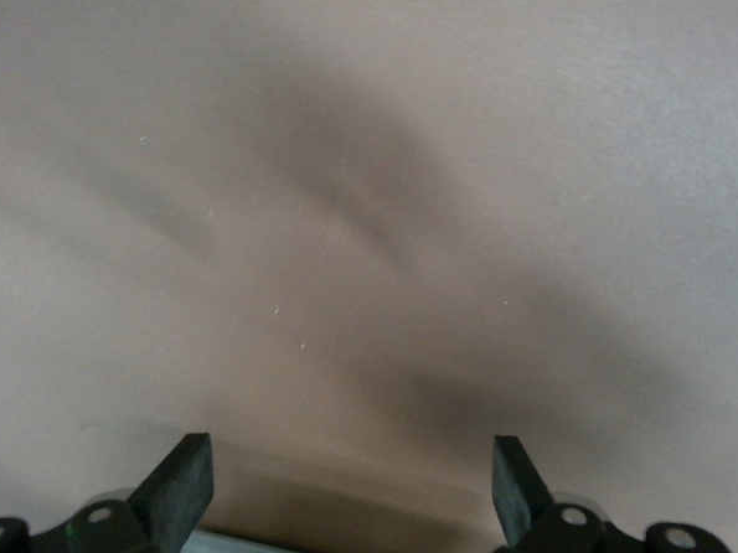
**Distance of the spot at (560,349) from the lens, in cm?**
Approximately 24cm

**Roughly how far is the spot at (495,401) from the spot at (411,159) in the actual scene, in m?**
Approximately 0.15m

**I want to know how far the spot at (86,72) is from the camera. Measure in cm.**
Approximately 20cm

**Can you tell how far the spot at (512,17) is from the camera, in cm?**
Approximately 17cm

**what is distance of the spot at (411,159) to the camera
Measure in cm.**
Approximately 20cm

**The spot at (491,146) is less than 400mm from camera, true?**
Yes

